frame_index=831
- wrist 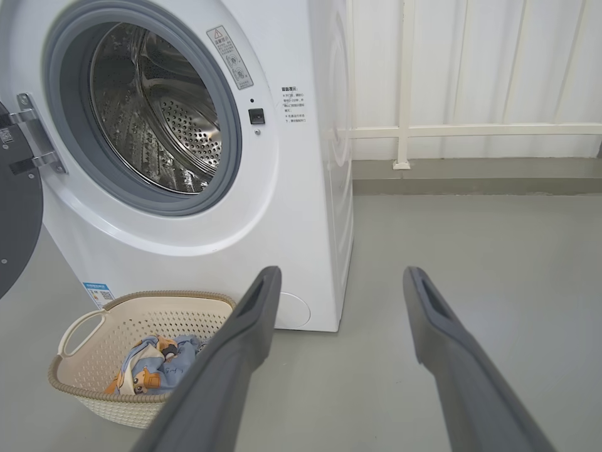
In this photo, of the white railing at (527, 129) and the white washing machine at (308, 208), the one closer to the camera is the white washing machine.
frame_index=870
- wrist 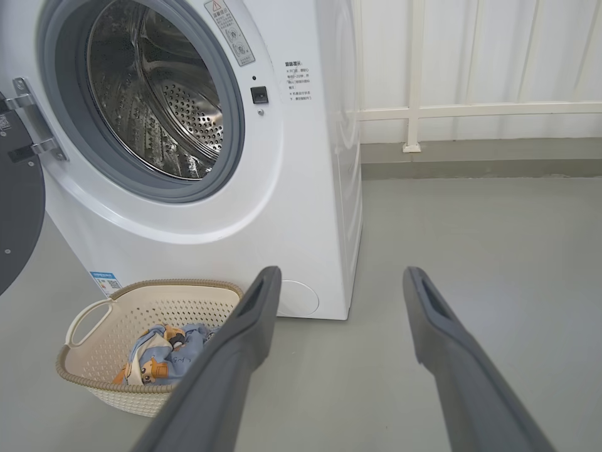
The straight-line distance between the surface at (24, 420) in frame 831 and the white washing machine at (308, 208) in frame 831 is 654mm.
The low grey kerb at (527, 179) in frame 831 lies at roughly 1045mm from the camera.
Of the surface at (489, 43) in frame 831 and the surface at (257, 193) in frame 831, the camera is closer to the surface at (257, 193) in frame 831.
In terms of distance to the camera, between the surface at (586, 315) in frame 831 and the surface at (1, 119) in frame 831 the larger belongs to the surface at (586, 315) in frame 831.
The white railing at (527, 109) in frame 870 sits 990mm from the camera.
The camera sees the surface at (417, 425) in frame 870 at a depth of 444mm.
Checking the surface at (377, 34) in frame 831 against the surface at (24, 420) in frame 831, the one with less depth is the surface at (24, 420) in frame 831.
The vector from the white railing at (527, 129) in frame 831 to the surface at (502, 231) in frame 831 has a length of 436mm.
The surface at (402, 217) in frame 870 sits 940mm from the camera.
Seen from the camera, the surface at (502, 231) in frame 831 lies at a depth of 896mm.
